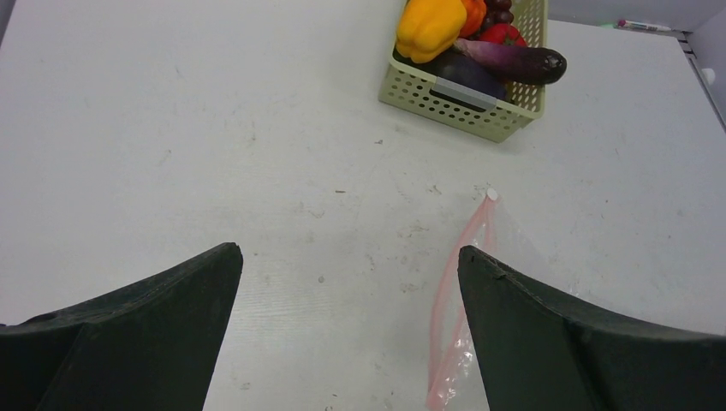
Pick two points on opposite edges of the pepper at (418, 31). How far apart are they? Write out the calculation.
Physical span ≈ 7.6 cm
Opposite edges: (396, 31), (459, 31)
Apparent span = 459 - 396 = 63 px
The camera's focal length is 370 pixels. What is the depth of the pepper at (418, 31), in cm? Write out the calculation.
Distance = focal length × physical span / apparent span = 370 × 7.6 / 63 = 44.6 cm
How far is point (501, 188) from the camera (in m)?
0.506
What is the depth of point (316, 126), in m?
0.480
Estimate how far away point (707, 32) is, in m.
0.751
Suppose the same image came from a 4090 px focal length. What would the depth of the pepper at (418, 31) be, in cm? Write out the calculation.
Distance = focal length × physical span / apparent span = 4090 × 7.6 / 63 = 493.4 cm
